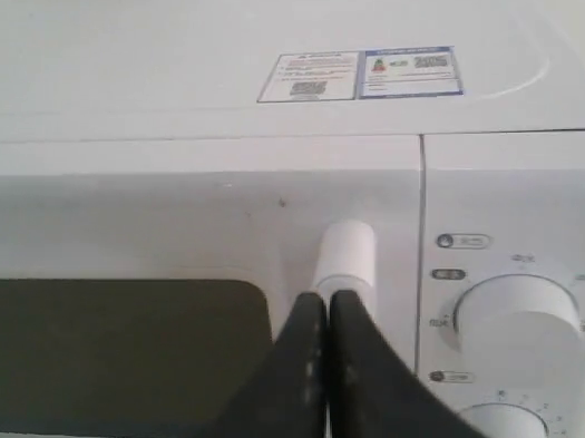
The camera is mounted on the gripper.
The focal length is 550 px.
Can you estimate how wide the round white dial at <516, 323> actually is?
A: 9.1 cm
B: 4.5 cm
B
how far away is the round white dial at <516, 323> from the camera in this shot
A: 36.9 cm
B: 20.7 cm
B
